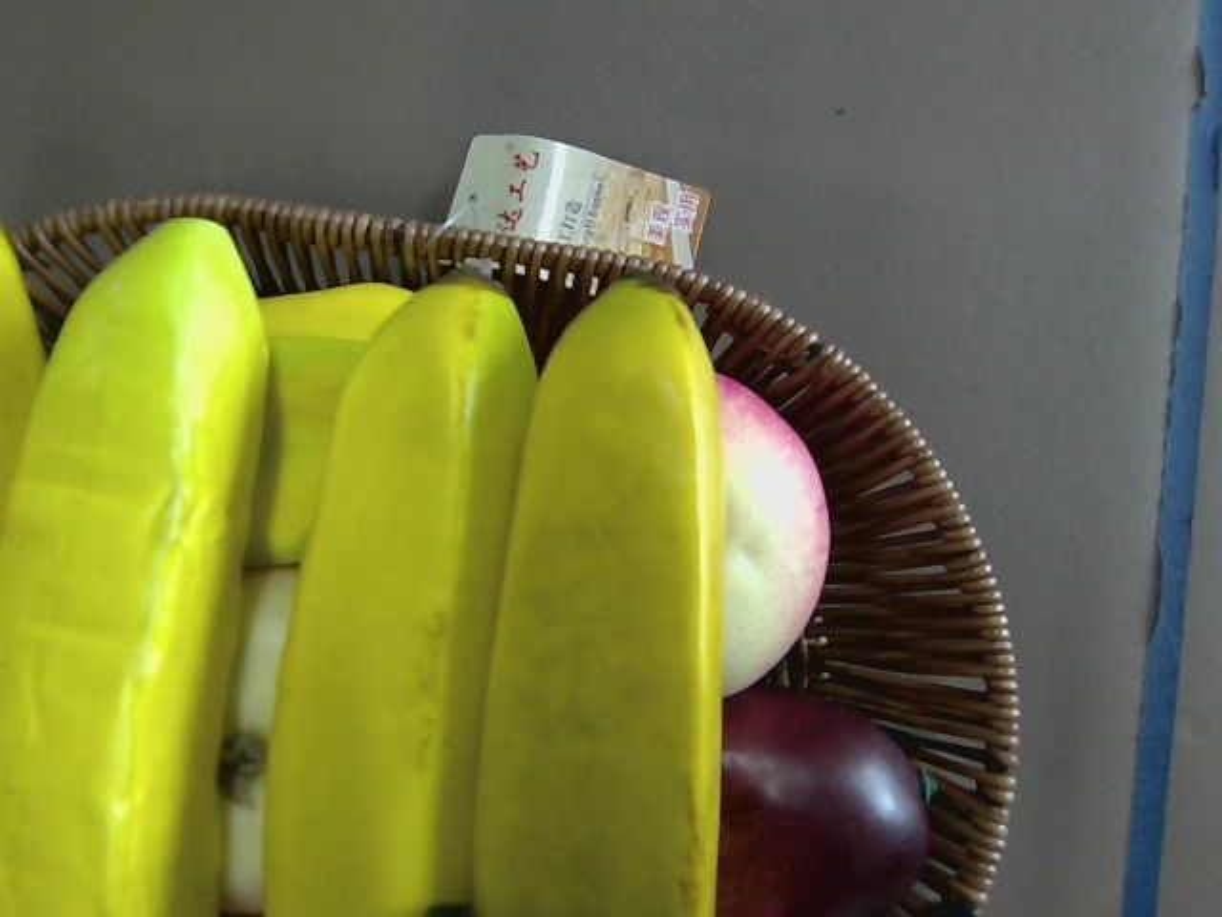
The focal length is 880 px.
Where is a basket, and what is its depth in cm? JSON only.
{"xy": [905, 640], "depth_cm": 22.7}
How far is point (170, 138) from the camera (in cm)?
26.2
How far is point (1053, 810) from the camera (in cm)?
25.3
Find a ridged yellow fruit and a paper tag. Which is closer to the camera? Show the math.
Ridged yellow fruit: pixel (600, 778), depth ≈ 13.4 cm
Paper tag: pixel (524, 186), depth ≈ 25.1 cm
Depths: 13.4 < 25.1
Closer: ridged yellow fruit
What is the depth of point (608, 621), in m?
0.137
